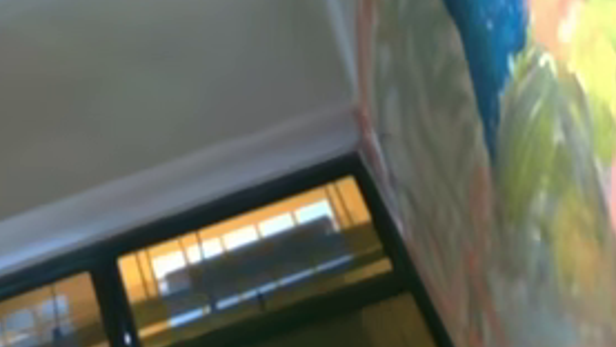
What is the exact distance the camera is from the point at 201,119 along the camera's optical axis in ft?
10.109

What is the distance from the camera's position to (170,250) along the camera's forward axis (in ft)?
11.024

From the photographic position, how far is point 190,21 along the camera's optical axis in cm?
276.1

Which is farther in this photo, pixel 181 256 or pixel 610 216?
pixel 181 256

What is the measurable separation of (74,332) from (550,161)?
2432mm

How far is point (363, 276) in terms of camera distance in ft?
10.459

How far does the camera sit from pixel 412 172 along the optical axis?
258.1cm

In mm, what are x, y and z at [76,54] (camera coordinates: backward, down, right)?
(-2694, -460, -889)

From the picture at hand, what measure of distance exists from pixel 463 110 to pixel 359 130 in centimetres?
149.0

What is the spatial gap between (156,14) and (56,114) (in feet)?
1.948

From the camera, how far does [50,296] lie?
328.5 centimetres

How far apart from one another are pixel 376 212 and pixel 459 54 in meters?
1.615

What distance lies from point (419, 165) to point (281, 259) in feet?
3.427

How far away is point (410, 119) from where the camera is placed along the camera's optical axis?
7.820 ft

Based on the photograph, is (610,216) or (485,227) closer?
(610,216)

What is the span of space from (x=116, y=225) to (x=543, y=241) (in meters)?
2.176

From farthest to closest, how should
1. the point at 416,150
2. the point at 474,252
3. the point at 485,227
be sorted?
the point at 416,150 > the point at 474,252 > the point at 485,227

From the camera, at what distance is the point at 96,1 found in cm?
257.2

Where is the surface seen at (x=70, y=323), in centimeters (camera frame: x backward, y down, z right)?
(-321.4, 70.2, -110.8)

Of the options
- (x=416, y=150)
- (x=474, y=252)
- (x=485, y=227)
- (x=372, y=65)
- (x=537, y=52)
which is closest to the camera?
(x=537, y=52)

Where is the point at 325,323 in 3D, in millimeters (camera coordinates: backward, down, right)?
(-3123, 643, 66)

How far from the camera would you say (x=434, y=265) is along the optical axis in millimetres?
2676

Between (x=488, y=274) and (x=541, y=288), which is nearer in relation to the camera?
(x=541, y=288)
